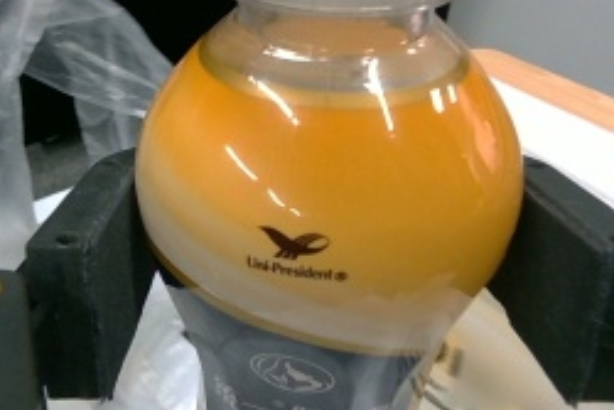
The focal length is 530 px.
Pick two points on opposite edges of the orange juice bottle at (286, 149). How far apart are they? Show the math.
Actual span ≈ 5.7 cm
Edge pixels: (138, 149), (519, 149)
Apparent span = 519 - 138 = 381 px
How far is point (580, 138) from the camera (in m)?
0.385
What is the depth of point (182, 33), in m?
1.320
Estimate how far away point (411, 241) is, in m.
0.066
